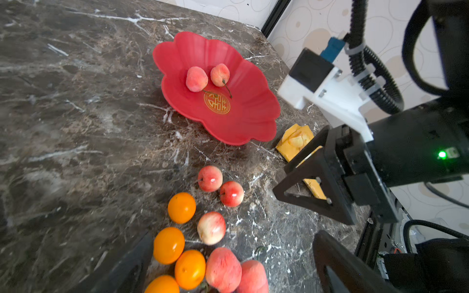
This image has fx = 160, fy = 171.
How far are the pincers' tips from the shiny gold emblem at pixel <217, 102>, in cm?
28.7 cm

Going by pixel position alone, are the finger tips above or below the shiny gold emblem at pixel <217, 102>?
below

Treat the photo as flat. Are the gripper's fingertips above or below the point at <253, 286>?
above

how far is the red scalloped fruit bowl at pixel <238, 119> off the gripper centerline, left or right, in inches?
0.5 in right

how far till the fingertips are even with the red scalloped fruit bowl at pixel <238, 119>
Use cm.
27.5 cm

